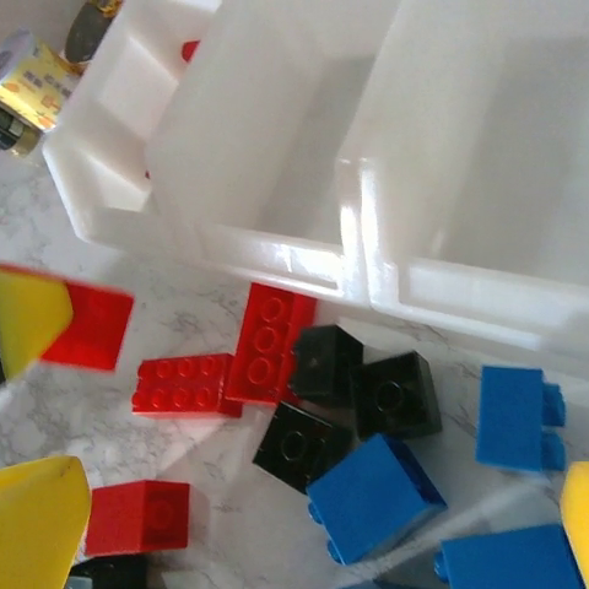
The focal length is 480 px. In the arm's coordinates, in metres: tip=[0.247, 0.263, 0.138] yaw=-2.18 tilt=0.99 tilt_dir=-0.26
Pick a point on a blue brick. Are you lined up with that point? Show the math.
Blue brick: pixel (531, 557)
Going straight down, the gripper lands at: (471, 514)
Error right in the image ≈ 0.023 m
Error up in the image ≈ -0.014 m
Image right, in the arm's axes = (cos(yaw), sin(yaw)) = (cos(-2.18), sin(-2.18)) = (-0.572, -0.820)
Image up, in the arm's axes = (-sin(yaw), cos(yaw)) = (0.820, -0.572)
Move = error right × image right + error up × image up = 0.023 × (-0.572, -0.820) + (-0.014) × (0.820, -0.572) = (-0.025, -0.011) m
Target = tip + move = (0.247, 0.263) + (-0.025, -0.011) = (0.222, 0.252) m
Length of the move = √((-0.025)² + (-0.011)²) = 0.027 m
Lined up (within 0.02 m)? 0.027 ≥ 0.02, so no
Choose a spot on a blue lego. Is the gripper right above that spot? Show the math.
Blue lego: pixel (376, 497)
Going straight down, the gripper lands at: (471, 514)
Error right in the image ≈ -0.028 m
Error up in the image ≈ 0.005 m
Image right, in the arm's axes = (cos(yaw), sin(yaw)) = (cos(-2.18), sin(-2.18)) = (-0.572, -0.820)
Image up, in the arm's axes = (-sin(yaw), cos(yaw)) = (0.820, -0.572)
Move = error right × image right + error up × image up = -0.028 × (-0.572, -0.820) + 0.005 × (0.820, -0.572) = (0.020, 0.020) m
Target = tip + move = (0.247, 0.263) + (0.020, 0.020) = (0.267, 0.283) m
Length of the move = √(0.020² + 0.020²) = 0.028 m
Lined up (within 0.02 m)? 0.028 ≥ 0.02, so no
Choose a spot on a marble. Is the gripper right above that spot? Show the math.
Marble: pixel (255, 539)
Going straight down, the gripper lands at: (471, 514)
Error right in the image ≈ -0.104 m
Error up in the image ≈ -0.009 m
Image right, in the arm's axes = (cos(yaw), sin(yaw)) = (cos(-2.18), sin(-2.18)) = (-0.572, -0.820)
Image up, in the arm's axes = (-sin(yaw), cos(yaw)) = (0.820, -0.572)
Move = error right × image right + error up × image up = -0.104 × (-0.572, -0.820) + (-0.009) × (0.820, -0.572) = (0.052, 0.090) m
Target = tip + move = (0.247, 0.263) + (0.052, 0.090) = (0.299, 0.353) m
Length of the move = √(0.052² + 0.090²) = 0.104 m
Lined up (within 0.02 m)? 0.104 ≥ 0.02, so no
